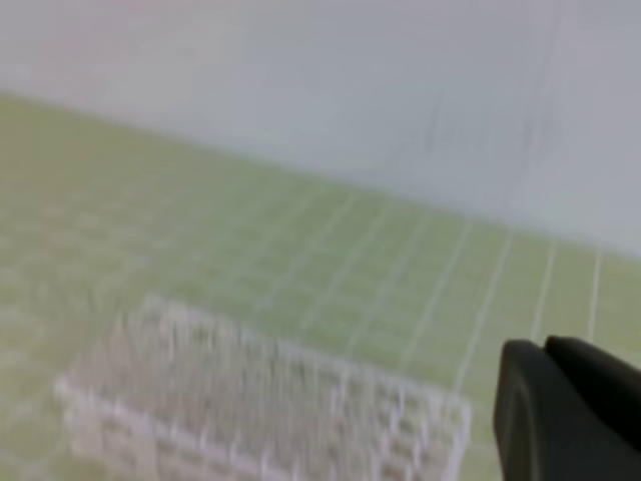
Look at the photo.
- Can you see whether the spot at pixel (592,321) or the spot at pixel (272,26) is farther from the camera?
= spot at pixel (272,26)
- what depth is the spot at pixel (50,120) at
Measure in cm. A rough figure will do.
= 86
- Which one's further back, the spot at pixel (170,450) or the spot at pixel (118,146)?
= spot at pixel (118,146)
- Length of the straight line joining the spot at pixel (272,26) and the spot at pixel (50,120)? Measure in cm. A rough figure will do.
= 36
